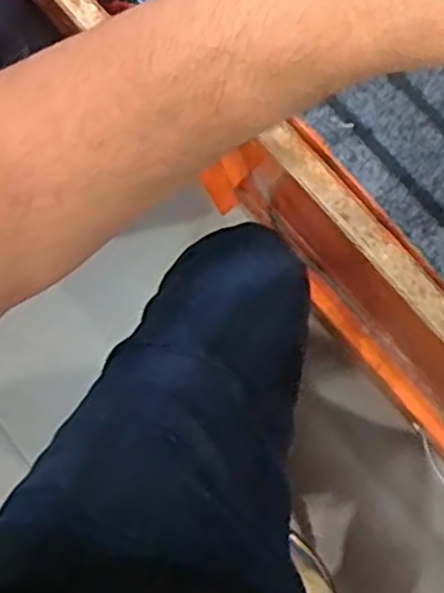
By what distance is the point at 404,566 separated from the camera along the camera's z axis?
3.519ft

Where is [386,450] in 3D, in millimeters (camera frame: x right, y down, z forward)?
(242, 217, 1069)

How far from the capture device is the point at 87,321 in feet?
3.943

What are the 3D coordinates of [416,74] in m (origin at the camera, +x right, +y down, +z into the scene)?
(0.106, -0.121, 0.370)

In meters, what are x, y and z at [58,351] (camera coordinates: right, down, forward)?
(-0.245, 0.074, 1.208)

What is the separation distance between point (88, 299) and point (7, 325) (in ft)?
0.393

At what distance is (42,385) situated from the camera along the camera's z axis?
121.5 centimetres

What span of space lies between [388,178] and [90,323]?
892 mm

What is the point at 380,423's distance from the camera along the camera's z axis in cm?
106.2

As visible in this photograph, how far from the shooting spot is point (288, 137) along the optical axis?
0.380 metres

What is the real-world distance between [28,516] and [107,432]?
0.250ft

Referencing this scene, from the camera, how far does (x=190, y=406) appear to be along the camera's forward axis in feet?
2.027

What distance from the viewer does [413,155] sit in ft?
1.197

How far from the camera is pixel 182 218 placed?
1170 millimetres

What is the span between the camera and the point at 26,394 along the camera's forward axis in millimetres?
1213

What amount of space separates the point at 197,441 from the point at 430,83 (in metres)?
0.361

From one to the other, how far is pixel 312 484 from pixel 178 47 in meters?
0.949
